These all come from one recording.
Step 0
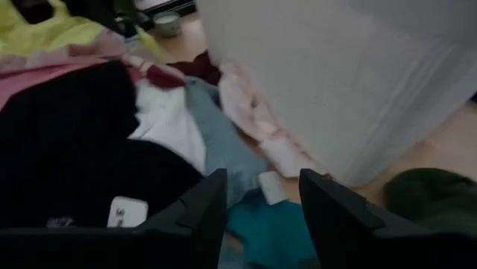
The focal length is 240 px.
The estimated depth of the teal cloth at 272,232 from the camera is 24.8 centimetres.
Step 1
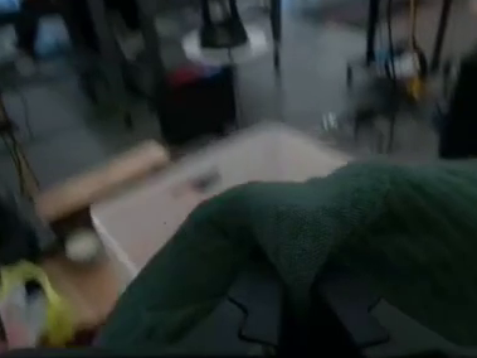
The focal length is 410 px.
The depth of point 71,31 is 251.9 centimetres.
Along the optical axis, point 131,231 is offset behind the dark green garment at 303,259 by 40.7 centimetres.
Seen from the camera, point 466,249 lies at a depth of 11.8 centimetres.
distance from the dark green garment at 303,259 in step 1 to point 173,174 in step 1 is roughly 43.3 centimetres
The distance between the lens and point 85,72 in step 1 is 254.6 centimetres.
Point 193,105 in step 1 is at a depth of 220.3 centimetres.
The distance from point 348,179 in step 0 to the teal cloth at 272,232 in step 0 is 10.4 centimetres.
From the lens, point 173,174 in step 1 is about 51.2 centimetres away.
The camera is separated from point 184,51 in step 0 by 52.4 centimetres.
